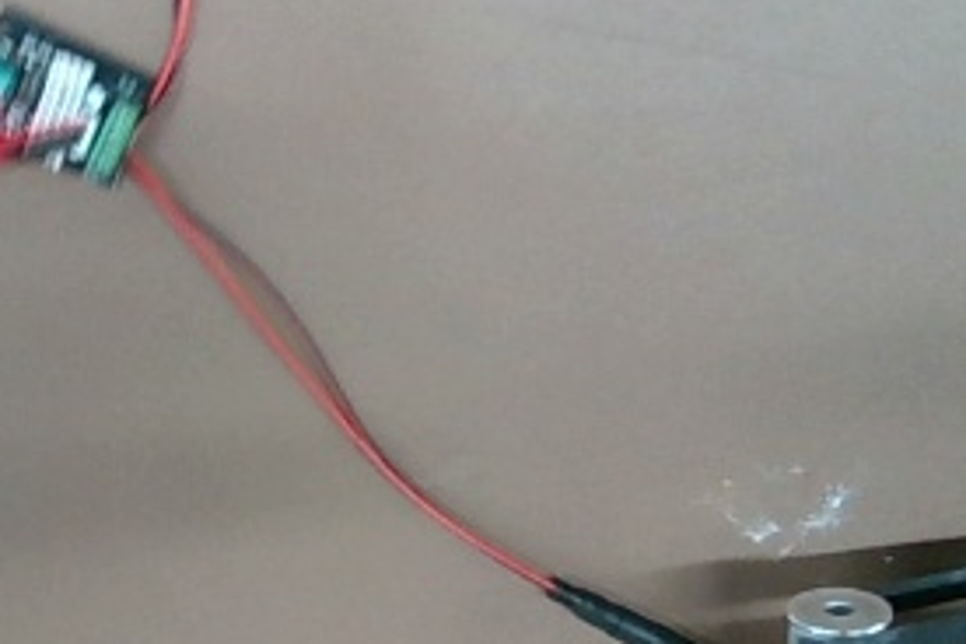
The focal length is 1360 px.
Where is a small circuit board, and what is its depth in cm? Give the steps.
Location: (43, 89)
Opposite edges: (26, 145), (77, 42)
Span in pixels = sqrt((77 - 26)^2 + (145 - 42)^2) = 115 px
Actual span ≈ 3.3 cm
Depth = focal length * actual span / span in pixels = 1360 * 3.3 / 115 = 39.0 cm
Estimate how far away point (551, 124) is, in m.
0.399
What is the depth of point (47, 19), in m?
0.395
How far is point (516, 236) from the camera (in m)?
0.409
